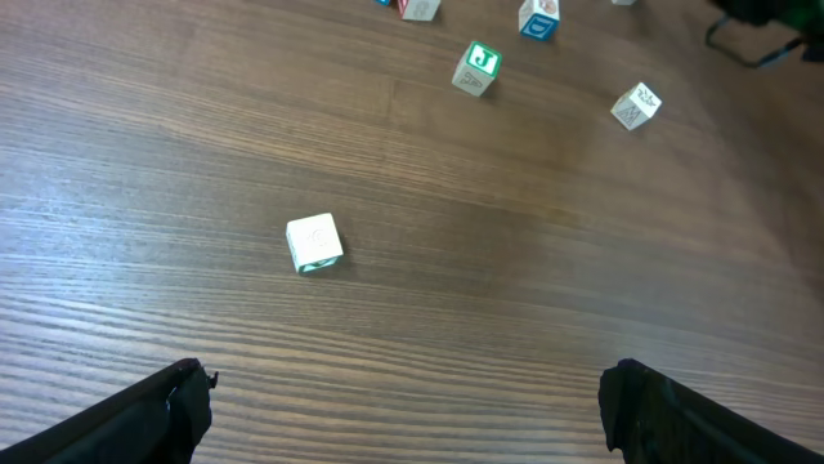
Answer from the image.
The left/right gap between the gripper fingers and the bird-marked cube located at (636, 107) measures twenty-two centimetres to the right.
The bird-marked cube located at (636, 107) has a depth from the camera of forty-two centimetres.
